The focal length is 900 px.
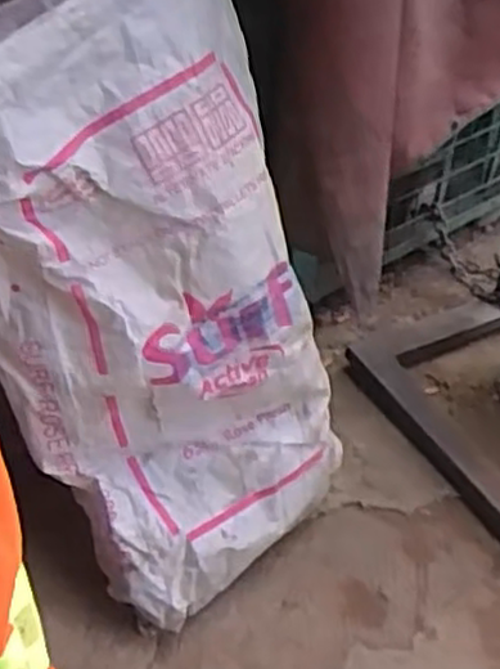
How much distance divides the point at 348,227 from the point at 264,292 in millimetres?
238

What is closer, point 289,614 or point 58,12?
point 58,12

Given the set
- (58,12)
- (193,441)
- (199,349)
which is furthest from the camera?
(193,441)

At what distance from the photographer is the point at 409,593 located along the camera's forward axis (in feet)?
3.626

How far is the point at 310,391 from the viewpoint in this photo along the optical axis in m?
1.031

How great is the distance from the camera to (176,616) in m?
0.984

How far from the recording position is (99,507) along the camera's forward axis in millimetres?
952

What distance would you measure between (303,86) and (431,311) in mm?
573

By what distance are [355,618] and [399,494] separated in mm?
201

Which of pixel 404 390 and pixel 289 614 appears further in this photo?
pixel 404 390

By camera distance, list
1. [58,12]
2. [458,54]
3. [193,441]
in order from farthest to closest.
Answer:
[458,54] → [193,441] → [58,12]

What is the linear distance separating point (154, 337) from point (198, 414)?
0.159 metres

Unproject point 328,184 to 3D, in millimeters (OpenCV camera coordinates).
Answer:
(93, -178, 1076)

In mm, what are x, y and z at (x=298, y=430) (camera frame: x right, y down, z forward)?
(56, 111, 1048)

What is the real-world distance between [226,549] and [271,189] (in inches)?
15.79

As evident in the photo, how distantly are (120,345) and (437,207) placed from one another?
79.7cm

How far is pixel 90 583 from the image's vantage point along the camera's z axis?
1042 mm

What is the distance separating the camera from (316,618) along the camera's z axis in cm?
107.5

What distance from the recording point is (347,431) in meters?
1.285

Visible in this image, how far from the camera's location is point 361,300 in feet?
3.757

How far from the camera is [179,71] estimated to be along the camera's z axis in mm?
824

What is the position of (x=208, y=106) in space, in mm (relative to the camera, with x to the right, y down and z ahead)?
(-39, -216, 851)

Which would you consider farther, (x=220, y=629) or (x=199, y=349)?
(x=220, y=629)
